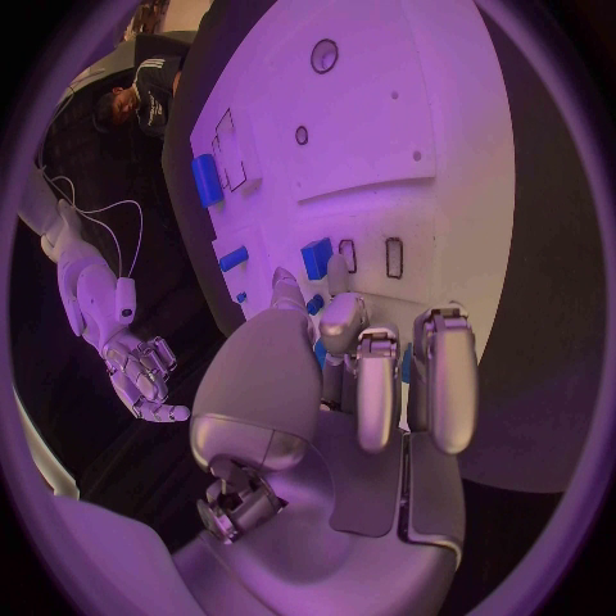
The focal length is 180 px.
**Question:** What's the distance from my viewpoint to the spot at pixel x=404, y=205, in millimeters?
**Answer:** about 99 millimeters

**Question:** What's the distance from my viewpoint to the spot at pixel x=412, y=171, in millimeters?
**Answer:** about 82 millimeters

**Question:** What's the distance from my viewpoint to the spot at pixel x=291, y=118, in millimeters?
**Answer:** about 109 millimeters

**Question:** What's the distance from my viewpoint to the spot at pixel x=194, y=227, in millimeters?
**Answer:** about 371 millimeters

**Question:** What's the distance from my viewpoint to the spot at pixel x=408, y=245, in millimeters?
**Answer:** about 106 millimeters

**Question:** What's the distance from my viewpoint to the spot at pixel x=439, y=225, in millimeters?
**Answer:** about 91 millimeters

